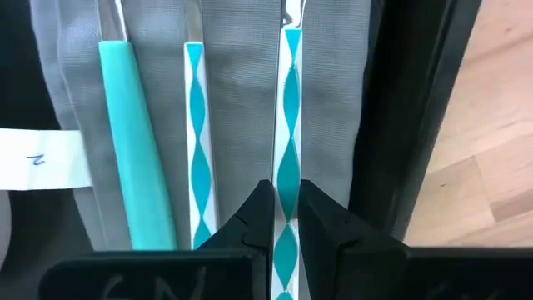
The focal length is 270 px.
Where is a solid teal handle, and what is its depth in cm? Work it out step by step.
Pixel: (133, 125)
Edges: (114, 149), (155, 142)
Apparent size = sqrt((155 - 114)^2 + (149 - 142)^2) = 42 px
Physical size ≈ 1.6 cm
Depth = focal length * physical size / apparent size = 270 * 1.6 / 42 = 10.3 cm
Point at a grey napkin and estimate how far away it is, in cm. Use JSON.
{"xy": [241, 50], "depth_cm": 9.8}
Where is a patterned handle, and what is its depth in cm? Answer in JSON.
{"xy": [288, 158], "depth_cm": 9.9}
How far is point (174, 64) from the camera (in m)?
0.103
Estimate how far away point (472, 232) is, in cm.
14.5
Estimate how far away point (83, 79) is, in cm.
10.2
